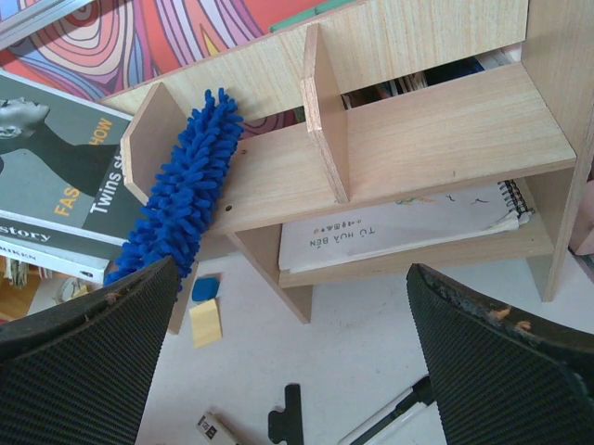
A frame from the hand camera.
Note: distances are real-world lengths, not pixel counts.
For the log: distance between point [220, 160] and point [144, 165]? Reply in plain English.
Just about 73 millimeters.
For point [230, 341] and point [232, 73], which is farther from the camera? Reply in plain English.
That's point [230, 341].
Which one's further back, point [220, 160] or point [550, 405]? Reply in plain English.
That's point [220, 160].
